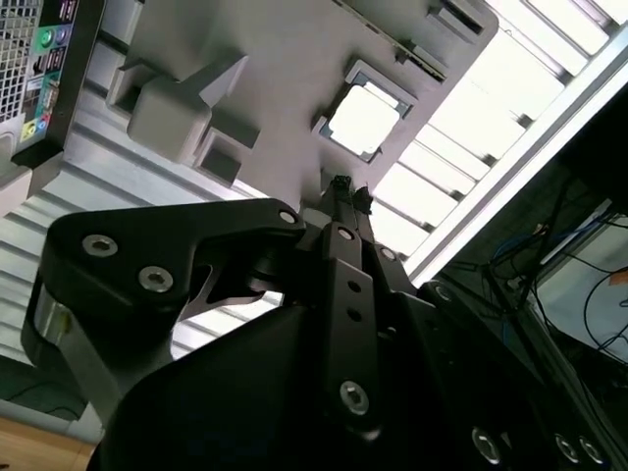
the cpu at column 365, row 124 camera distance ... 29.3 cm
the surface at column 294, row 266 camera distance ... 11.3 cm
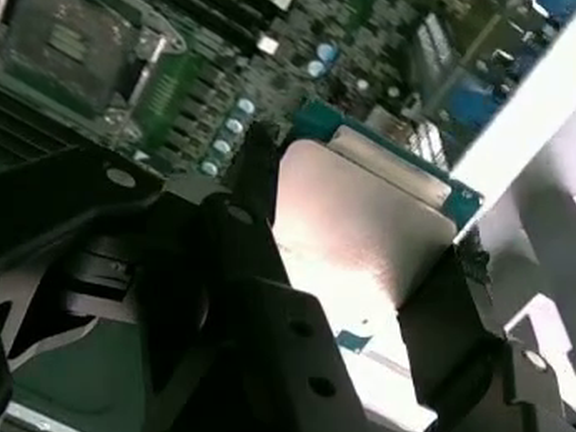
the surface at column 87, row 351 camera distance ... 30.8 cm
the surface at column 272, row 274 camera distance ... 9.8 cm
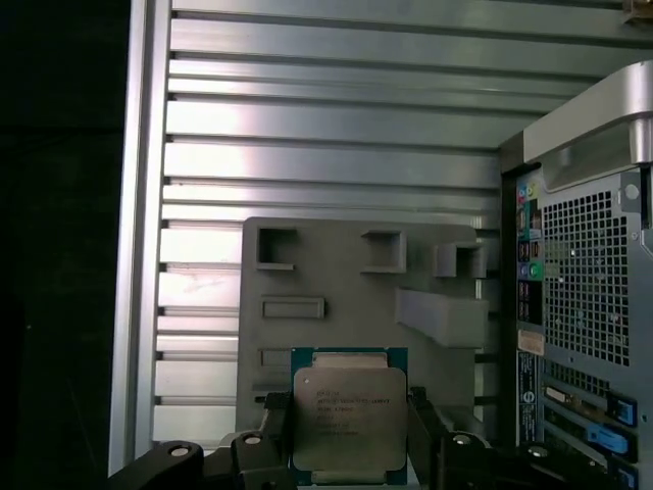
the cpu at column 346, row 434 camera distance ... 14.9 cm
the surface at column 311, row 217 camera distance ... 38.0 cm
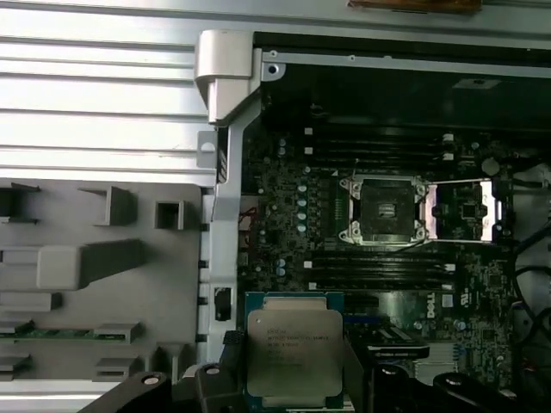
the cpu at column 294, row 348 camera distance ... 15.0 cm
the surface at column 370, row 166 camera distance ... 36.4 cm
